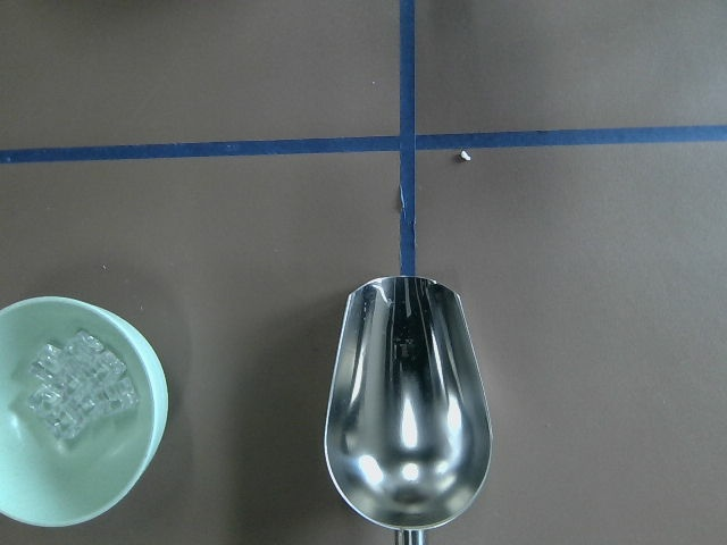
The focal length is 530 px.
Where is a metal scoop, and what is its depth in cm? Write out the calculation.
Position in the image: (408, 408)
Opposite edges: (328, 403), (485, 403)
Span in the image = 485 - 328 = 157 px
Actual span ≈ 9.5 cm
Depth = focal length * actual span / span in the image = 530 * 9.5 / 157 = 32.1 cm
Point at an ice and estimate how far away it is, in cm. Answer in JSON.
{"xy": [80, 387], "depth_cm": 36.1}
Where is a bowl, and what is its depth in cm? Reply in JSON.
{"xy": [113, 478], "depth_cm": 34.0}
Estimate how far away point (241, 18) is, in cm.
36.9
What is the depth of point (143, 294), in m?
0.369
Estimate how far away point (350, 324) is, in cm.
33.1
